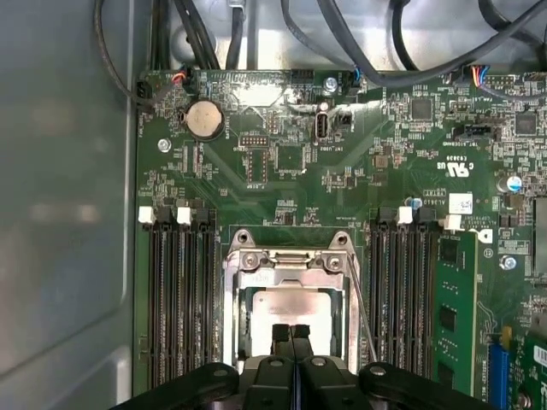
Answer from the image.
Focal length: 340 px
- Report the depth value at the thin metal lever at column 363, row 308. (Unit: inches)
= 7.4
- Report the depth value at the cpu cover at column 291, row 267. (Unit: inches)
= 7.3
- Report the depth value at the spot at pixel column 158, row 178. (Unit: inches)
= 7.7
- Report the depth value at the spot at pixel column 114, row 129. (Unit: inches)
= 6.8
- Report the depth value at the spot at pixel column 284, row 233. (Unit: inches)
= 7.6
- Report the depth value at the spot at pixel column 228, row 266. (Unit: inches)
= 7.5
